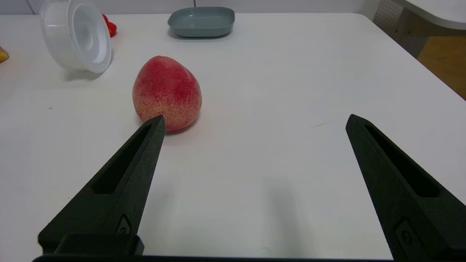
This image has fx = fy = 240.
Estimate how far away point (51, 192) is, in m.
0.211
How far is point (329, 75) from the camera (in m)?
0.355
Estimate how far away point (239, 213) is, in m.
0.195
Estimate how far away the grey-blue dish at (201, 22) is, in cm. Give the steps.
True span ≈ 13.7 cm
Edge pixels: (168, 22), (233, 22)
Apparent span = 233 - 168 = 65 px
Depth = focal length * true span / apparent span = 240 * 13.7 / 65 = 50.6 cm
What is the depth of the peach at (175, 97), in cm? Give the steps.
True span ≈ 6.9 cm
Edge pixels: (135, 81), (201, 107)
Apparent span = sqrt((201 - 135)^2 + (107 - 81)^2) = 71 px
Depth = focal length * true span / apparent span = 240 * 6.9 / 71 = 23.3 cm
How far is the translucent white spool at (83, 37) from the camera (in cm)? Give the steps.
True span ≈ 9.8 cm
Edge pixels: (42, 37), (110, 37)
Apparent span = 110 - 42 = 68 px
Depth = focal length * true span / apparent span = 240 * 9.8 / 68 = 34.6 cm
